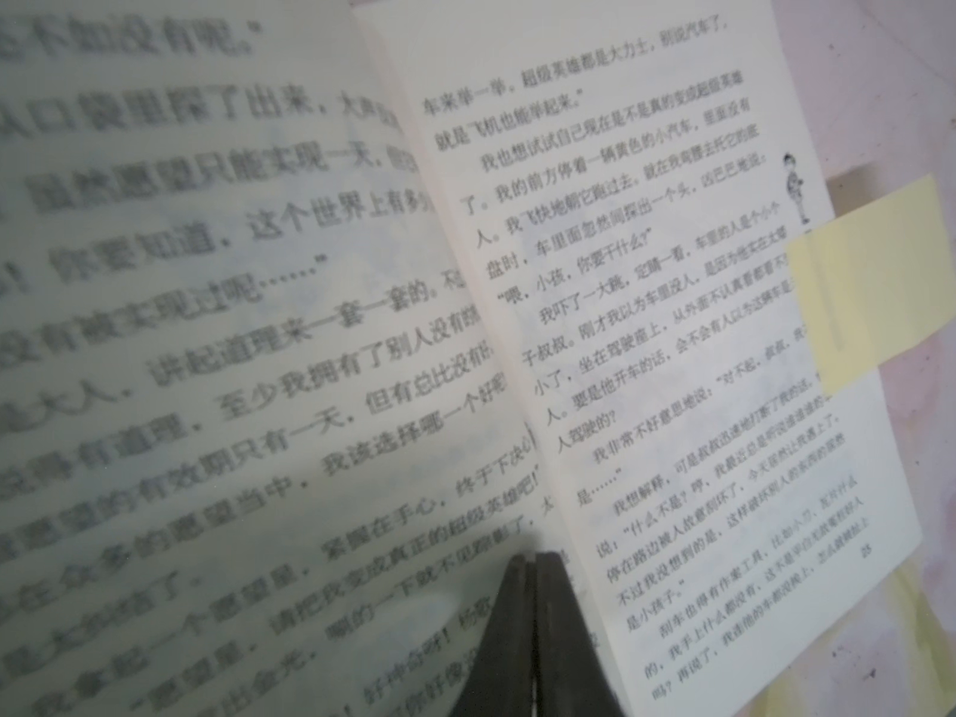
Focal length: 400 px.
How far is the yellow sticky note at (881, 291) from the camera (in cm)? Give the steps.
Real size: about 5.2 cm
Opposite edges: (845, 213), (908, 349)
Size in the image = sqrt((908 - 845)^2 + (349 - 213)^2) = 150 px
Distance from the camera = focal length * real size / size in the image = 400 * 5.2 / 150 = 13.9 cm
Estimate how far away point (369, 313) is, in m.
0.08
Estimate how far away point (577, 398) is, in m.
0.11
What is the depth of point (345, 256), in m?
0.08
